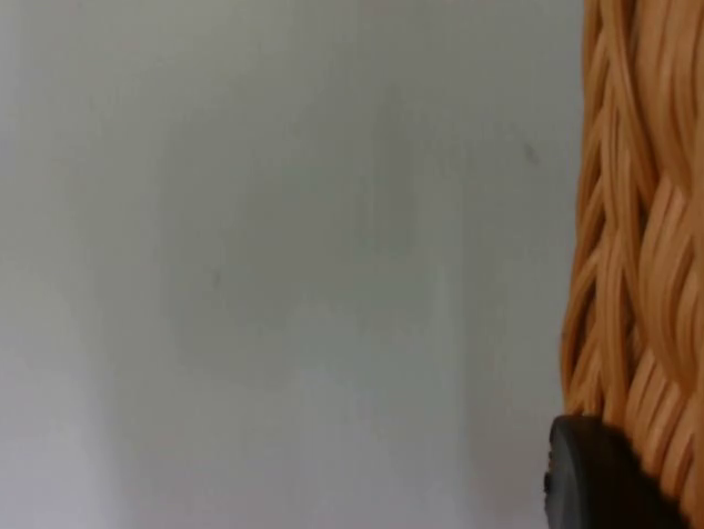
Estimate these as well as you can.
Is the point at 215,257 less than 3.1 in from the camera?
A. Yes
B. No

B.

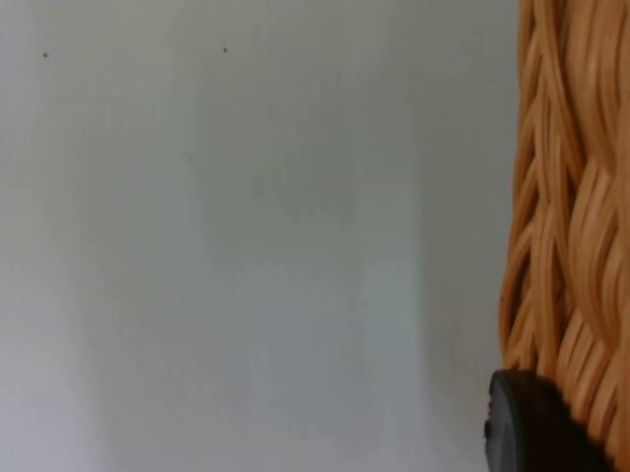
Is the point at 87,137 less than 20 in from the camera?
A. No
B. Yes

B.

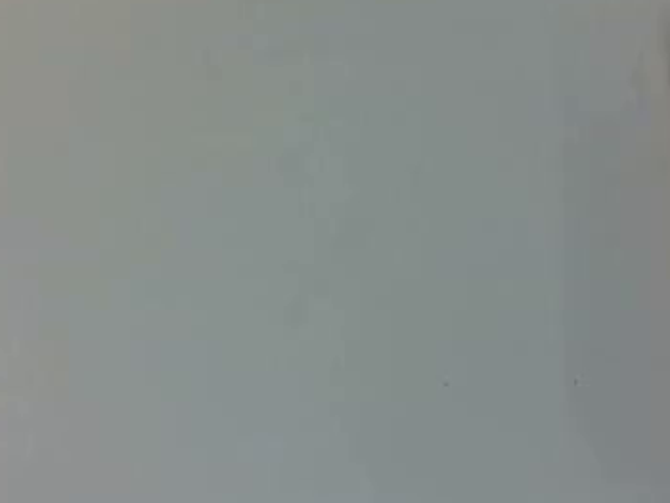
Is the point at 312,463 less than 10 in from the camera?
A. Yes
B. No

B.

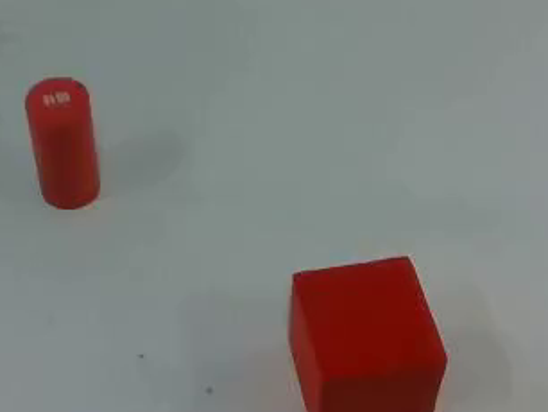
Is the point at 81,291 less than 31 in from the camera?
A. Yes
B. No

A.

